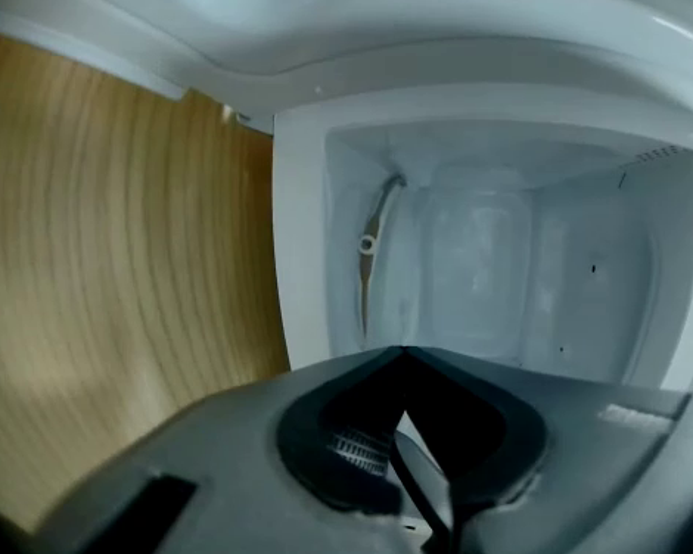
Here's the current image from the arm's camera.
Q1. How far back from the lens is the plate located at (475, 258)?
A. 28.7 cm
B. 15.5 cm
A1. A. 28.7 cm

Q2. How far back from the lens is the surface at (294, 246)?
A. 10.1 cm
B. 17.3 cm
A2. A. 10.1 cm

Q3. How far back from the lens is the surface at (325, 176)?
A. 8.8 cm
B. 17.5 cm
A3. A. 8.8 cm

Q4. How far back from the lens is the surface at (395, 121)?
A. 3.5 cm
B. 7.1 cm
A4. B. 7.1 cm

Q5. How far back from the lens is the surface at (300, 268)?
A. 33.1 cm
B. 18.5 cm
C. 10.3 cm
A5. C. 10.3 cm

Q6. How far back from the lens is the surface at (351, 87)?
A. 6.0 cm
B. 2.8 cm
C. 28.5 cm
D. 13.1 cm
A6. A. 6.0 cm

